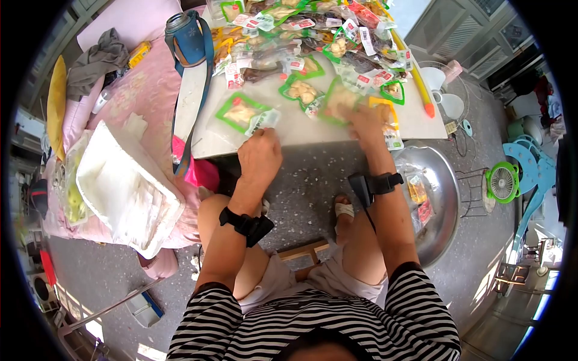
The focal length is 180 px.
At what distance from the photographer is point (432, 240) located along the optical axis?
0.780 m

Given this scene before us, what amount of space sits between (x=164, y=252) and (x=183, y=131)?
685mm

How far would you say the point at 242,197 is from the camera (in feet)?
1.038

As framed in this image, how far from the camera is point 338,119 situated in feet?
1.175

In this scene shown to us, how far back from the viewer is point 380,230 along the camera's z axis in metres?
0.328

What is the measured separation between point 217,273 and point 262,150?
0.238 m

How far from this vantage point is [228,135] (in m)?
0.381

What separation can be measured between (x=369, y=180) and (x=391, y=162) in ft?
0.193

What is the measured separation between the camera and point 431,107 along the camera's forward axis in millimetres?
409

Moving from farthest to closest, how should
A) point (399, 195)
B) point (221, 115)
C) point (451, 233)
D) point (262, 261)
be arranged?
point (451, 233) > point (262, 261) > point (221, 115) > point (399, 195)

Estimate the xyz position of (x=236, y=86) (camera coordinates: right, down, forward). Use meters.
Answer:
(-0.132, -0.234, 0.400)

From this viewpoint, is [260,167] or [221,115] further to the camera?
[221,115]

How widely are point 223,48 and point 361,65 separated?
0.391m

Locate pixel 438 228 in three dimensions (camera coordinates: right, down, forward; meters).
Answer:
(0.871, 0.278, 0.786)

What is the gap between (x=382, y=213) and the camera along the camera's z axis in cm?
31.9

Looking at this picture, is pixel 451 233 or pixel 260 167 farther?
pixel 451 233

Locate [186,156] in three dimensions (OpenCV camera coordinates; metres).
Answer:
(-0.231, -0.055, 0.364)

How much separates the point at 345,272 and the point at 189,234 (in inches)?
15.83

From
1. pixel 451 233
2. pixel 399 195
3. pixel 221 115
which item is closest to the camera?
pixel 399 195

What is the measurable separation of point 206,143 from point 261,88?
18.4 cm

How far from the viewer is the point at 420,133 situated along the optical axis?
412 mm

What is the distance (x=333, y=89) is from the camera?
0.357 meters
